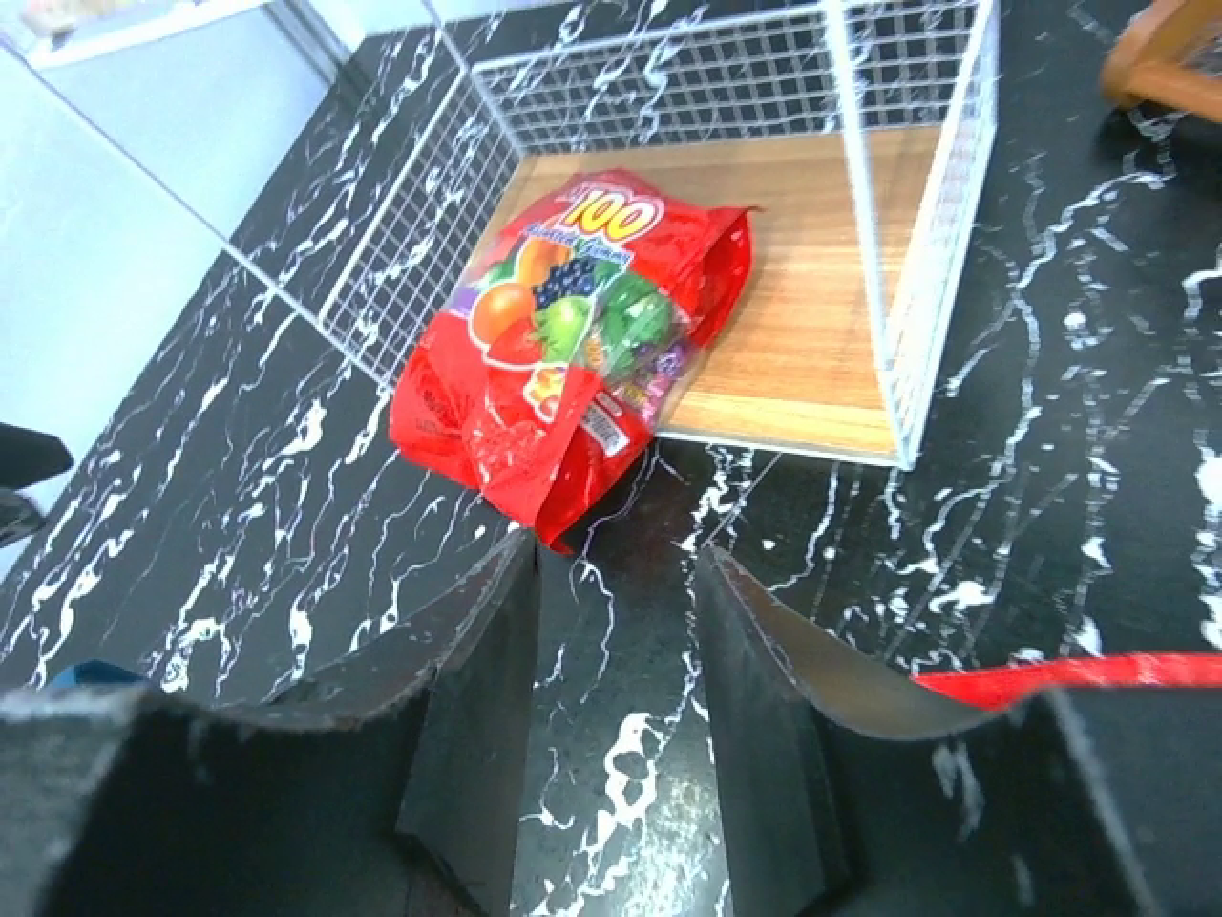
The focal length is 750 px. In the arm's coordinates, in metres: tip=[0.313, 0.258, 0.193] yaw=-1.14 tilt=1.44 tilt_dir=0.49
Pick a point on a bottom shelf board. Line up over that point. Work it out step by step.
Bottom shelf board: pixel (787, 381)
Where the gripper would land: (806, 737)
Gap right in the picture ≈ 0.016 m, ignoring height (the point only appears left of the landing spot because of the viewpoint)
Gap up in the picture ≈ 0.154 m
Picture right, in the arm's axes = (cos(yaw), sin(yaw)) = (cos(-1.14), sin(-1.14)) = (0.418, -0.909)
Picture up, in the arm's axes = (-sin(yaw), cos(yaw)) = (0.909, 0.418)
Move = gap right × picture right + gap up × picture up = 0.016 × (0.418, -0.909) + 0.154 × (0.909, 0.418) = (0.147, 0.050) m
Target = tip + move = (0.313, 0.258) + (0.147, 0.050) = (0.460, 0.308) m
Distance to move = √(0.147² + 0.050²) = 0.155 m
Already lined up (within 0.02 m)? 0.155 ≥ 0.02, so no
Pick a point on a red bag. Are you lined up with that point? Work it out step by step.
Red bag: pixel (537, 381)
Where the gripper would land: (806, 737)
Gap right in the picture ≈ -0.088 m
Gap up in the picture ≈ 0.154 m
Picture right, in the arm's axes = (cos(yaw), sin(yaw)) = (cos(-1.14), sin(-1.14)) = (0.418, -0.909)
Picture up, in the arm's axes = (-sin(yaw), cos(yaw)) = (0.909, 0.418)
Move = gap right × picture right + gap up × picture up = -0.088 × (0.418, -0.909) + 0.154 × (0.909, 0.418) = (0.103, 0.144) m
Target = tip + move = (0.313, 0.258) + (0.103, 0.144) = (0.416, 0.402) m
Distance to move = √(0.103² + 0.144²) = 0.177 m
Lined up (within 0.02 m)? 0.177 ≥ 0.02, so no
